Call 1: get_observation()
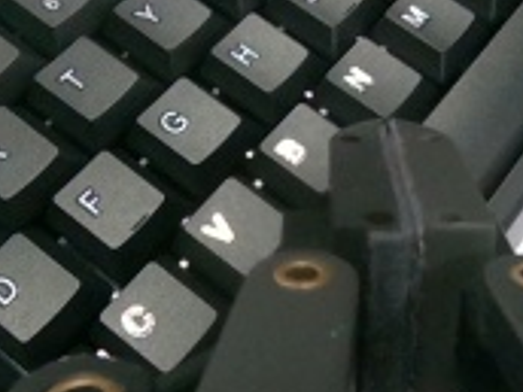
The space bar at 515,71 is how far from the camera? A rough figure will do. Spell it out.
One hundred twenty-two millimetres
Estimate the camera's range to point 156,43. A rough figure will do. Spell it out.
One hundred twenty-two millimetres
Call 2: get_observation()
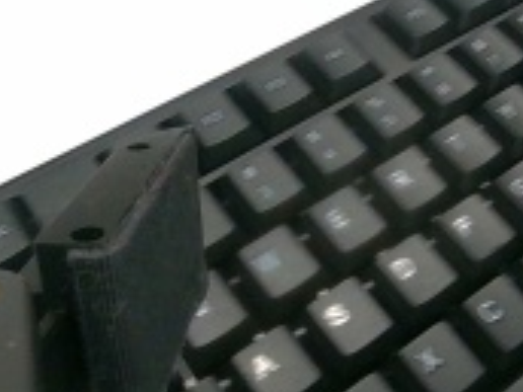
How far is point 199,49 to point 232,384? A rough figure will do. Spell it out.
One hundred eleven millimetres
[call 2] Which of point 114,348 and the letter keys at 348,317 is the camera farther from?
The letter keys at 348,317
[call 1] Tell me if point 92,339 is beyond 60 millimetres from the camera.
Yes
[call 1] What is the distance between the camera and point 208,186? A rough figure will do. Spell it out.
One hundred fifteen millimetres
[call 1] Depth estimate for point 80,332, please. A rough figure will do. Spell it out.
One hundred five millimetres
